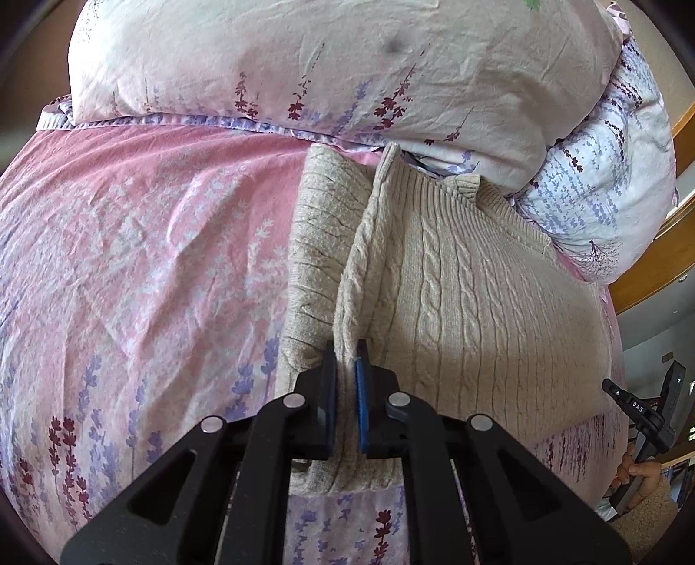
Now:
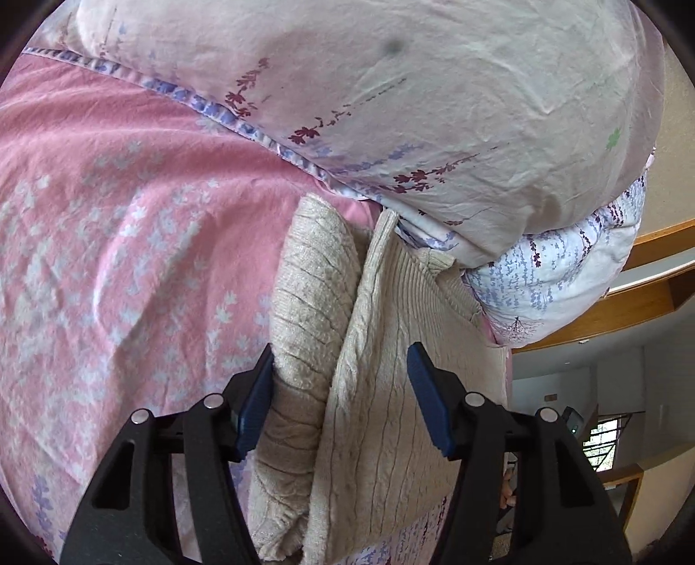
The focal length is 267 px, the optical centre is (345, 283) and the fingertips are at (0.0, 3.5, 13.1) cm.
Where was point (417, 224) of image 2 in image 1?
[431, 155]
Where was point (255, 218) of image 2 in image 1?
[283, 175]
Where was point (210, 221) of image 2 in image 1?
[247, 179]
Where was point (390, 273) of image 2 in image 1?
[407, 191]
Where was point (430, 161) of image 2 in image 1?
[387, 87]
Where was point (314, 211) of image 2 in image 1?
[314, 152]
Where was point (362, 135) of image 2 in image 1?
[327, 91]
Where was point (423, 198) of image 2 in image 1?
[409, 122]
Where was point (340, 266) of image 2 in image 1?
[341, 180]
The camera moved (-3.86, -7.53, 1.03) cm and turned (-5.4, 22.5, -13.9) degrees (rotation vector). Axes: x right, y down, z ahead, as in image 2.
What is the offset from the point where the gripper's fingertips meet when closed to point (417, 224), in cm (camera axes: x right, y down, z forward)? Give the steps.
Same point in image 1: (431, 155)
Lens distortion: too large to triangulate
Depth by eye ≈ 20.7 cm
Right of the camera ≈ 5.8 cm
Down from the camera ≈ -4.8 cm
Offset = (right, down, depth) - fingertips = (5.8, -4.8, 20.7) - (0.0, 3.5, 13.1) = (5.8, -8.3, 7.6) cm
Would the fingertips close on that exact spot? no
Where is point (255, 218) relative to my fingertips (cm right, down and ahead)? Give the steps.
Same point in image 1: (283, 175)
Lens distortion: too large to triangulate
Depth by eye ≈ 13.2 cm
Right of the camera ≈ -4.7 cm
Down from the camera ≈ -3.4 cm
Offset = (right, down, depth) - fingertips = (-4.7, -3.4, 13.2) - (0.0, 3.5, 13.1) = (-4.7, -6.9, 0.1) cm
Would the fingertips close on that exact spot? no
